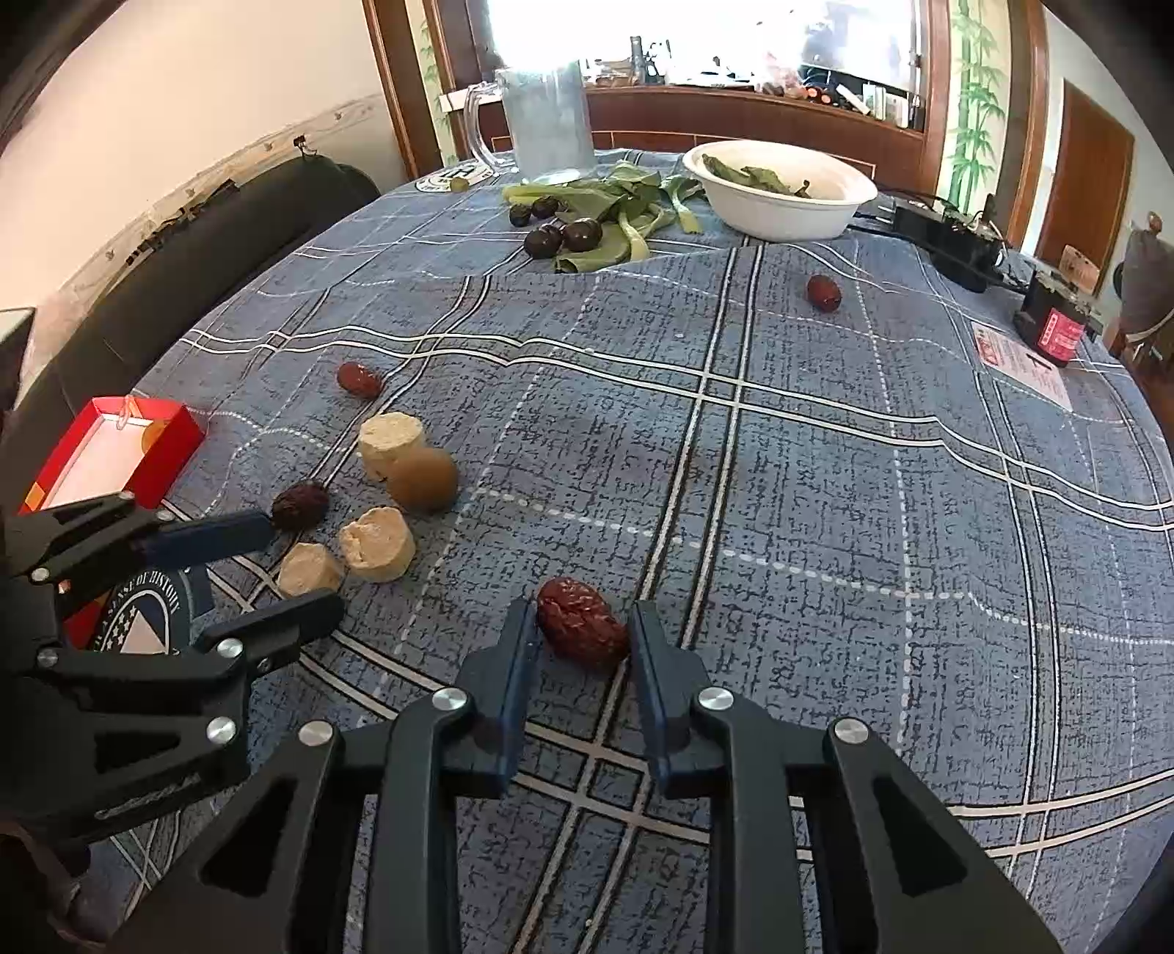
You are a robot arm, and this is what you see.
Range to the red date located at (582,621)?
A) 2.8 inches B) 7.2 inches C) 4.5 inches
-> C
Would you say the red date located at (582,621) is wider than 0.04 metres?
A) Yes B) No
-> B
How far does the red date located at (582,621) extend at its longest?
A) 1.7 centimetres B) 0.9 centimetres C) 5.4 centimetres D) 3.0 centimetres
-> D
